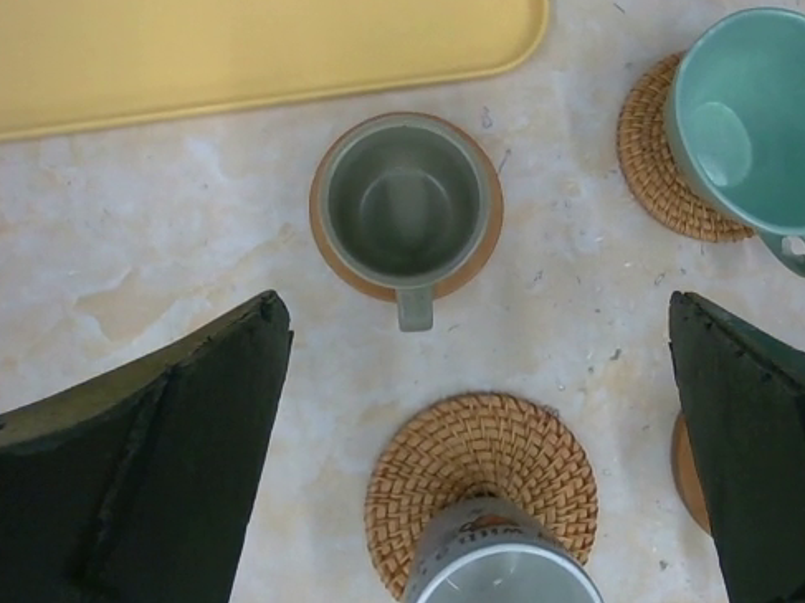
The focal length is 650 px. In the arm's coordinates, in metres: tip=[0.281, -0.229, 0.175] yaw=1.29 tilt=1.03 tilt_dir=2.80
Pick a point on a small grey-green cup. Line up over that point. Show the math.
Small grey-green cup: at (404, 202)
Going straight down, the gripper lands at: (448, 319)
Offset right in the picture ≈ -0.022 m
Offset up in the picture ≈ 0.053 m
Picture right, in the arm's axes = (cos(yaw), sin(yaw)) = (cos(1.29), sin(1.29)) = (0.277, 0.961)
Picture up, in the arm's axes = (-sin(yaw), cos(yaw)) = (-0.961, 0.277)
Move = offset right × picture right + offset up × picture up = -0.022 × (0.277, 0.961) + 0.053 × (-0.961, 0.277) = (-0.057, -0.006) m
Goal = tip + move = (0.281, -0.229) + (-0.057, -0.006) = (0.224, -0.235) m
Length of the move = √((-0.057)² + (-0.006)²) = 0.057 m
Lined up already (within 0.02 m)? 0.057 ≥ 0.02, so no
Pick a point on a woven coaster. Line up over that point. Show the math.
Woven coaster: at (485, 465)
Going straight down, the gripper lands at: (448, 319)
Offset right in the picture ≈ 0.018 m
Offset up in the picture ≈ -0.067 m
Picture right, in the arm's axes = (cos(yaw), sin(yaw)) = (cos(1.29), sin(1.29)) = (0.277, 0.961)
Picture up, in the arm's axes = (-sin(yaw), cos(yaw)) = (-0.961, 0.277)
Move = offset right × picture right + offset up × picture up = 0.018 × (0.277, 0.961) + (-0.067) × (-0.961, 0.277) = (0.069, -0.001) m
Goal = tip + move = (0.281, -0.229) + (0.069, -0.001) = (0.350, -0.230) m
Length of the move = √(0.069² + (-0.001)²) = 0.069 m
Lined up already (within 0.02 m)? 0.069 ≥ 0.02, so no
